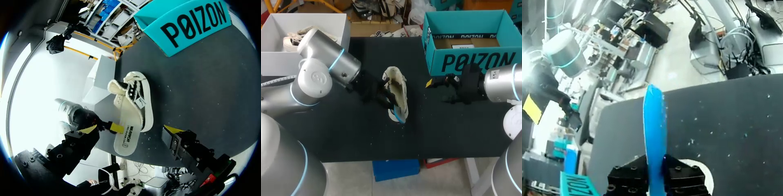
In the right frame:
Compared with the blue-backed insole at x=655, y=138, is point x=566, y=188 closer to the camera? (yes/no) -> no
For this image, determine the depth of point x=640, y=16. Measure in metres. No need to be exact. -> About 1.87 metres from the camera.
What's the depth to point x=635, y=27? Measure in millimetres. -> It's about 1875 millimetres away.
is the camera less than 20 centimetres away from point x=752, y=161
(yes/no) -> yes
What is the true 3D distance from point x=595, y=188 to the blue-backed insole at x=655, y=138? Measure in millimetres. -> My estimate is 512 millimetres.
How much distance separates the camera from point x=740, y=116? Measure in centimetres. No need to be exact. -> 14 centimetres from the camera.
